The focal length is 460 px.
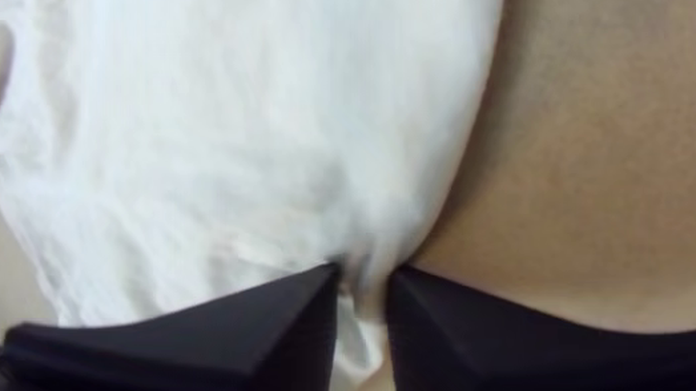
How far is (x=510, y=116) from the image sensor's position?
0.087 metres

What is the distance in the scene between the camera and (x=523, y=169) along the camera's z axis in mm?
90

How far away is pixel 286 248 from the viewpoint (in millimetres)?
118

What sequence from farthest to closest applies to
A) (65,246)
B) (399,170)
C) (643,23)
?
(65,246) → (399,170) → (643,23)

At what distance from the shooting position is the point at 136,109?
0.124 meters

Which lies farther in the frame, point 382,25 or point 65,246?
point 65,246

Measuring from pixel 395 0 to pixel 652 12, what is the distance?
5.0 cm

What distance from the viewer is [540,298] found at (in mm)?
101

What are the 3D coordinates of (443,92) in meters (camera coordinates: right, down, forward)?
(0.018, -0.020, 0.084)

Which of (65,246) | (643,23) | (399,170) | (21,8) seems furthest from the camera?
(65,246)

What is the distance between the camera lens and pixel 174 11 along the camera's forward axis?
0.346ft

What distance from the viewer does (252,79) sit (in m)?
0.103

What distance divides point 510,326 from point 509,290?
5.0cm

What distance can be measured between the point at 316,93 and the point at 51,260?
6.84 inches

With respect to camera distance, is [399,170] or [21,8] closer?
[399,170]

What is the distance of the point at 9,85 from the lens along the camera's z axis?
0.501 feet

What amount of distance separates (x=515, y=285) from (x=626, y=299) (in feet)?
0.092

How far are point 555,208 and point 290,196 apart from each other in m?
0.061

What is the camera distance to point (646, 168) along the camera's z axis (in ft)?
0.258

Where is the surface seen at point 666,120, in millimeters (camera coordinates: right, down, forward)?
(62, -13, 73)

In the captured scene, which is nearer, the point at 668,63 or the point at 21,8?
the point at 668,63

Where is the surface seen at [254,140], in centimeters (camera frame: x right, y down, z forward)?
(-2.3, -1.3, 10.9)
